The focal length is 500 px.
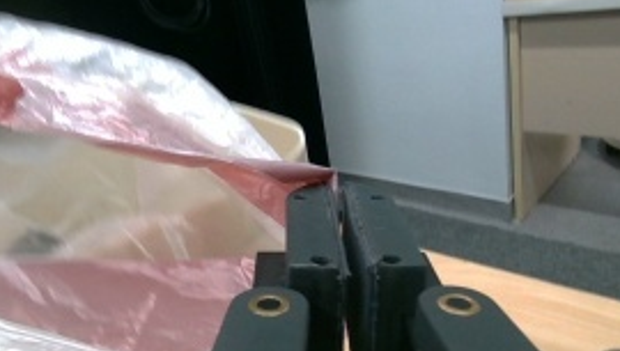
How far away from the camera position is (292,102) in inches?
68.83

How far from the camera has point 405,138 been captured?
5.992 ft

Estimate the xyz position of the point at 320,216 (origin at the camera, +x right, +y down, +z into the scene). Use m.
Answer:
(0.002, 0.008, 0.095)

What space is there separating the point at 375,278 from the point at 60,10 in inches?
58.69

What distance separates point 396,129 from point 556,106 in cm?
54.5

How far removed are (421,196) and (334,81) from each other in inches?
21.45

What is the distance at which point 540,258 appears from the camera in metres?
1.488

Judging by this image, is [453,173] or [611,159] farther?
[611,159]

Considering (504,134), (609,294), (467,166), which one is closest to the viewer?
(609,294)

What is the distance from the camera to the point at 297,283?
0.078 meters

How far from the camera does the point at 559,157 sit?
1846 millimetres

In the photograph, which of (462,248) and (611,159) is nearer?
(462,248)

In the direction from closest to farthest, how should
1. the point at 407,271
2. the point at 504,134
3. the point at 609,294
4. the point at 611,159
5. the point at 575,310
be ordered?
the point at 407,271 < the point at 575,310 < the point at 609,294 < the point at 504,134 < the point at 611,159

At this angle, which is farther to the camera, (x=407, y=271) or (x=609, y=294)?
(x=609, y=294)

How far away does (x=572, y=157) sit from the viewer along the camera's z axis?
1960 millimetres

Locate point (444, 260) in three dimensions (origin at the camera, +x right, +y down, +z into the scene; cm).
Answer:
(15.5, 9.9, 58.0)

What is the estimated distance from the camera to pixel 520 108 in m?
1.536

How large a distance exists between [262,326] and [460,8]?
1575mm

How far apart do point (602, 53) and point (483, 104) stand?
0.349 m

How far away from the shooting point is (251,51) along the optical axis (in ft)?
5.451

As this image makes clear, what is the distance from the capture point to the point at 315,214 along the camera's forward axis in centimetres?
9.7

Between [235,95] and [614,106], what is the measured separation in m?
1.147

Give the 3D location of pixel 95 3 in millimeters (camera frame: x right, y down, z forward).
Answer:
(-605, -484, 1394)
